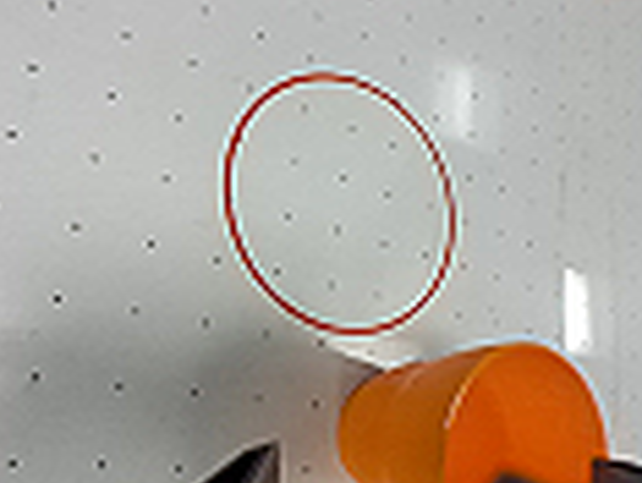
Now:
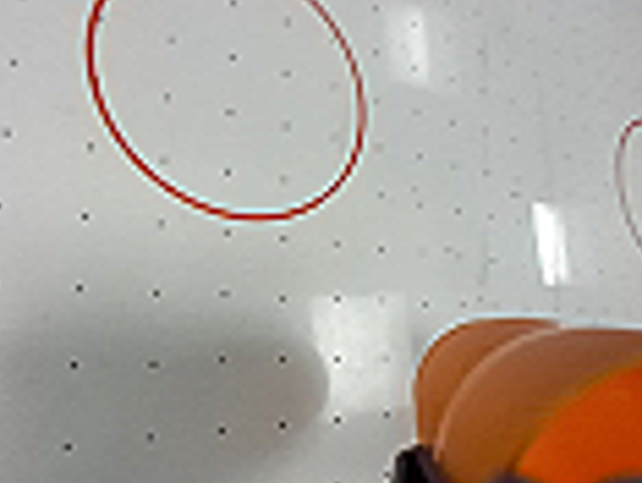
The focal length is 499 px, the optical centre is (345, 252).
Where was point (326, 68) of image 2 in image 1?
[423, 190]
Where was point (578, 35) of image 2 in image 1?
out of view
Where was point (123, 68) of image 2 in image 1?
[253, 186]
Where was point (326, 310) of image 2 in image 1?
hidden
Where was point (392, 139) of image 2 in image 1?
[474, 259]
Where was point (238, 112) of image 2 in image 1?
[344, 230]
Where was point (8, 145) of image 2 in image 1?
[151, 254]
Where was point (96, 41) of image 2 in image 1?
[233, 161]
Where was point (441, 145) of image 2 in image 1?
[518, 266]
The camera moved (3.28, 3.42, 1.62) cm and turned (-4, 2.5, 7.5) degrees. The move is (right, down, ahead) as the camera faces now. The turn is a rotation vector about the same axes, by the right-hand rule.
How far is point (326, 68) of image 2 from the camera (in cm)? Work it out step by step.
Same point in image 1: (423, 190)
Lens distortion: small
Without the rotation = (423, 190) rotated by (4, -2.5, -7.5) degrees = (391, 146)
Parallax in y = 146 - 68 = 78 px
Pixels from centre = 146 - 252 = -106 px
Depth = (focal length * move down - pixels from centre * move ahead) / parallax = (499 * 3.42 - (-106) * 1.62) / 78 = (1706.58 - (-171.72)) / 78 = 1878.3 / 78 = 24.1 cm
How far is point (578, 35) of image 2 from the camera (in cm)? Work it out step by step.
Same point in image 1: out of view, so can't triangulate
Depth ≈ 36.0 cm
